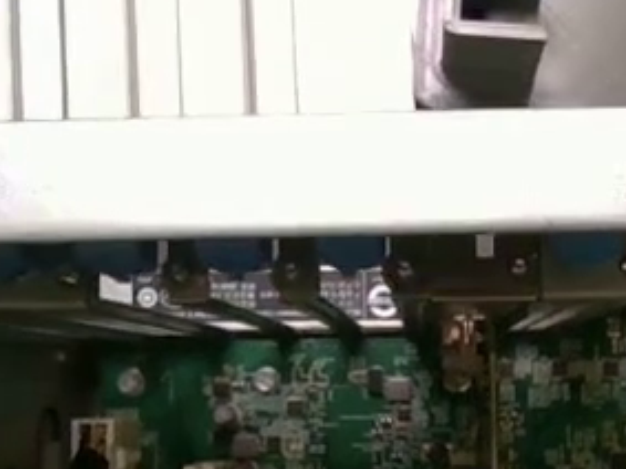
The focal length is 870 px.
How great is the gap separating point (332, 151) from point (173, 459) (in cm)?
17.3

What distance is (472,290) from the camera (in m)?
0.16

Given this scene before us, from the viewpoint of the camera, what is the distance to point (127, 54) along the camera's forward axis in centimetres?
31.1

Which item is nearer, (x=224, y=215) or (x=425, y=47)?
(x=224, y=215)

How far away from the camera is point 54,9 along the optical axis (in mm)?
316

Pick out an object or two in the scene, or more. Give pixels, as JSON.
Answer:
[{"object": "gpu", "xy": [476, 454]}]

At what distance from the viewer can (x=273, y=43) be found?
0.30 m

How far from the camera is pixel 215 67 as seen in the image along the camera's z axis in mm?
305

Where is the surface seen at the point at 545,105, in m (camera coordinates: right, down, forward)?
(0.076, -0.042, 0.283)

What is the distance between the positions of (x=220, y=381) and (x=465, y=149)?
168 mm

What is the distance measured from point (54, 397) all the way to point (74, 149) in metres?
0.15

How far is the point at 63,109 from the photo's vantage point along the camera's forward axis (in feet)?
1.01

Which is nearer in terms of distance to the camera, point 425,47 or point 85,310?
point 85,310

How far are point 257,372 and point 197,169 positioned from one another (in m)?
0.15

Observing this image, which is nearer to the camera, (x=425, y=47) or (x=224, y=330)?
(x=224, y=330)

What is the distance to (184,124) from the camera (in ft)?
0.40

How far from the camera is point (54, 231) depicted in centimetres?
12.4

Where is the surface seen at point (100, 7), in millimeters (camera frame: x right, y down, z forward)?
(-70, -75, 315)
